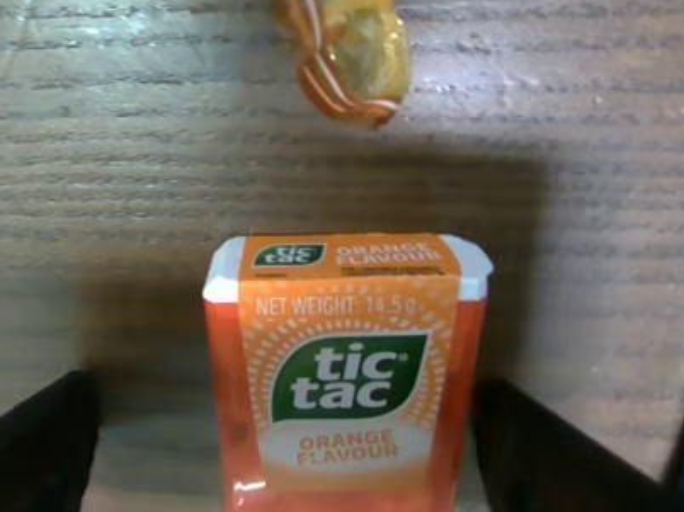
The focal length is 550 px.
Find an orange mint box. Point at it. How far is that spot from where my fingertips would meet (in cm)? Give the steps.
Where the fingertips would meet: pixel (275, 411), depth ≈ 9.6 cm
Orange mint box: pixel (344, 313), depth ≈ 7.4 cm
Forward = object depth - fingertip depth = 7.4 - 9.6 = -2.2 cm
Right of the fingertips ≈ 0.9 cm
Down from the fingertips ≈ -2.1 cm
Distance = √(forward² + right² + down²) = √((-2.2)² + 0.9² + (-2.1)²) = 3.2 cm
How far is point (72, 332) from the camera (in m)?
0.093
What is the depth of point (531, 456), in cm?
7.2
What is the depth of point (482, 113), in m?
0.079
